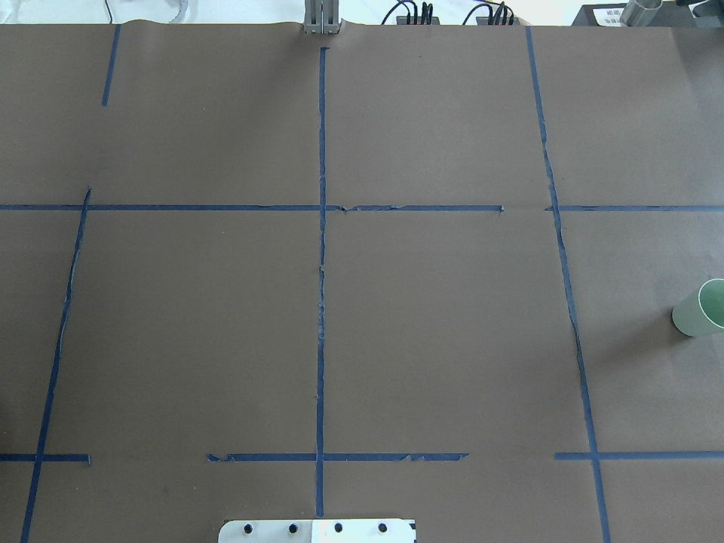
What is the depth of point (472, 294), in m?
0.85
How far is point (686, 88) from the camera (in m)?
0.99
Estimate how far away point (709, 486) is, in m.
0.75
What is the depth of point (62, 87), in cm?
97.9
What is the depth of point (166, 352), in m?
0.81
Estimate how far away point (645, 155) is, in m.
0.94
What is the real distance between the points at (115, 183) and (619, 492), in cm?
92.0
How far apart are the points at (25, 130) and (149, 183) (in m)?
0.26
